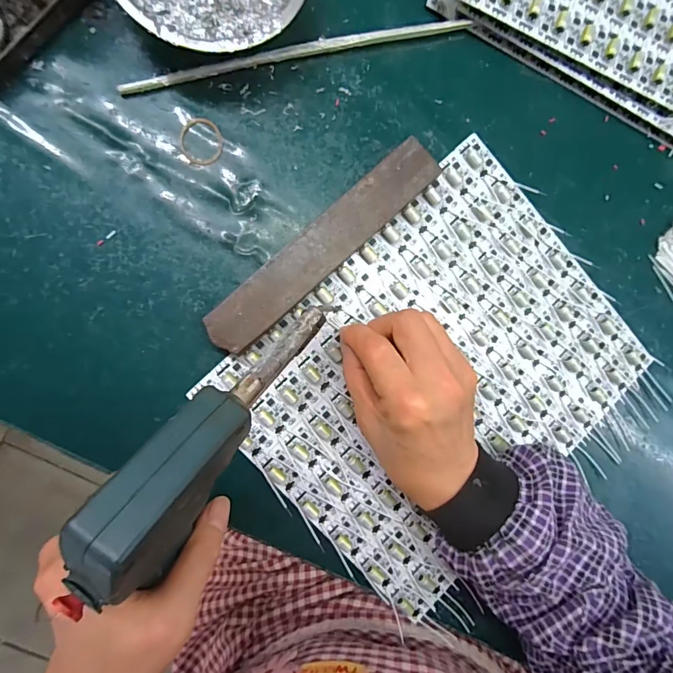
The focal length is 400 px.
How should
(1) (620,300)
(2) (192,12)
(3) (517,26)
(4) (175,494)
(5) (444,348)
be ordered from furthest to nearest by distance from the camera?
(1) (620,300), (3) (517,26), (2) (192,12), (5) (444,348), (4) (175,494)

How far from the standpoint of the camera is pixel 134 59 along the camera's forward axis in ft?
0.891

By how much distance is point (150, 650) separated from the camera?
0.596 feet

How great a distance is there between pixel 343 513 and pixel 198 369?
14.8cm

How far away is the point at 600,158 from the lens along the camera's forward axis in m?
0.328

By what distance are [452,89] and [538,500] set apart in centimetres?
30.0

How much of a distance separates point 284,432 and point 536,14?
354 mm

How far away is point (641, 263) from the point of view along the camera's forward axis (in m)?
0.337

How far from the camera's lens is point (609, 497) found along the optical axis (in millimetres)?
330

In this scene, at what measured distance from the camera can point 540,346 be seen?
0.317 metres

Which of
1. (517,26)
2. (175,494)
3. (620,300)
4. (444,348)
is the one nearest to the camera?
(175,494)

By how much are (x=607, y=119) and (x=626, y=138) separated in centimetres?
2.4

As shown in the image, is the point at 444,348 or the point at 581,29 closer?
the point at 444,348

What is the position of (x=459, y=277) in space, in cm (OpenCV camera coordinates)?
(9.5, -4.5, 30.6)

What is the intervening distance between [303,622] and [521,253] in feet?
1.202

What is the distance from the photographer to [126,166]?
0.268 metres

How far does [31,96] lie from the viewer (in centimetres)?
25.6

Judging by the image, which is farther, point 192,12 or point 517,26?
point 517,26

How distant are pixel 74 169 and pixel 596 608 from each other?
439 millimetres

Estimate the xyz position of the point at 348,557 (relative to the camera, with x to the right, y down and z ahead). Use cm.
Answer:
(0.9, 16.3, 29.3)

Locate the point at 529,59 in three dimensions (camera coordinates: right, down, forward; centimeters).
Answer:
(15.2, -21.8, 31.4)

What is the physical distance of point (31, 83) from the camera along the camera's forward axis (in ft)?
0.839

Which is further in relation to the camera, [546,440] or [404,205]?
[546,440]
